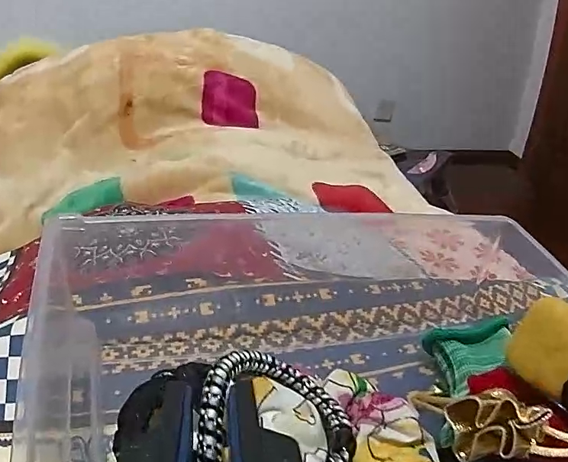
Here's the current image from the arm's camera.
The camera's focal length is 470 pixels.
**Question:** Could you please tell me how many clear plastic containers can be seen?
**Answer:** There is one clear plastic container.

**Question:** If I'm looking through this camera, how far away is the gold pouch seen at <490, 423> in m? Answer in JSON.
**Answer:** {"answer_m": 0.136}

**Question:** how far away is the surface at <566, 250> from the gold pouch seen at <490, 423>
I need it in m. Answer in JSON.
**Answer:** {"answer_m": 1.934}

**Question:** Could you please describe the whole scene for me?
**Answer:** A clear plastic container sits in front of the camera, holding a black-and-white braided loop, a shiny gold gathered item, and some green, red, yellow and floral things. Beneath and behind it are patterned fabrics, with a large cream blanket decorated with coloured patches piled up at the back. A plain pale wall with a small plate on it is visible behind the blanket.

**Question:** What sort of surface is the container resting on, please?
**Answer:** A patterned fabric covering.

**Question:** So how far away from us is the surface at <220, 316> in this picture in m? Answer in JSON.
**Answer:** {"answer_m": 0.252}

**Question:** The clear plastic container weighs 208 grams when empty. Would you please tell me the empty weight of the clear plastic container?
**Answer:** The clear plastic container weighs 208 grams when empty.

